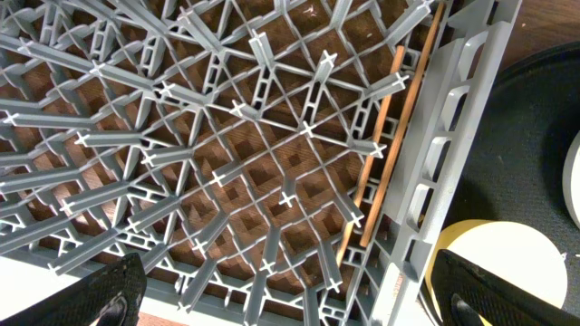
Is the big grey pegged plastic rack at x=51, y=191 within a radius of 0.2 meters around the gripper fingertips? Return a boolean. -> False
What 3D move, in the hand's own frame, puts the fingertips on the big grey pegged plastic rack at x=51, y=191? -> Left: 0.256 meters, down: 0.092 meters and forward: 0.195 meters
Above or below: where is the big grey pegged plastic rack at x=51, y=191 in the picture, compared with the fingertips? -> Above
